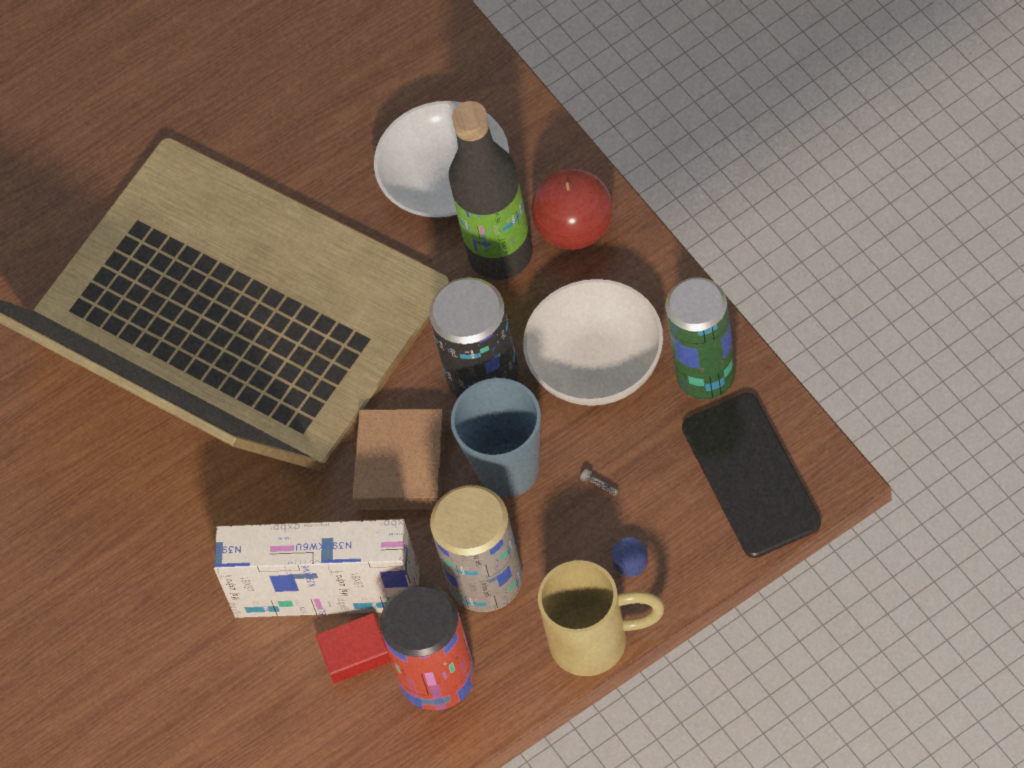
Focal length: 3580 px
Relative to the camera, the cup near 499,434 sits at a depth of 3.17m.
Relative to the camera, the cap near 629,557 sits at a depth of 3.10m.
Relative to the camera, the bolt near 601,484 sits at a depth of 3.15m.
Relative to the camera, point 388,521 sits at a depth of 3.05m.
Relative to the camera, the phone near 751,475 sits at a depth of 3.13m.
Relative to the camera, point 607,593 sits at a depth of 3.05m.
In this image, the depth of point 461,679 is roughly 3.04m.
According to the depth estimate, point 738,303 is 4.24m from the camera.
